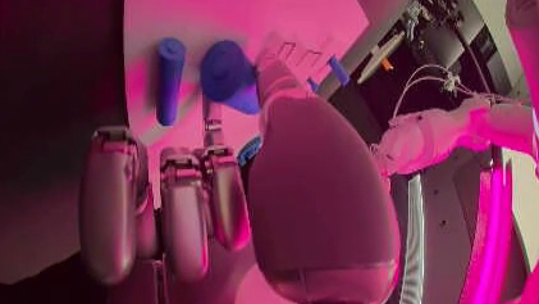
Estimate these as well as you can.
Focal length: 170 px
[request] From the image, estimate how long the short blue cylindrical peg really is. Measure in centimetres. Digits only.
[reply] 4.8
